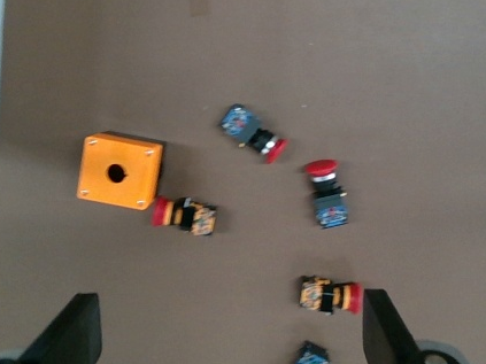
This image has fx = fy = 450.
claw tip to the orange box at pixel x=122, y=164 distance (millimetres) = 360
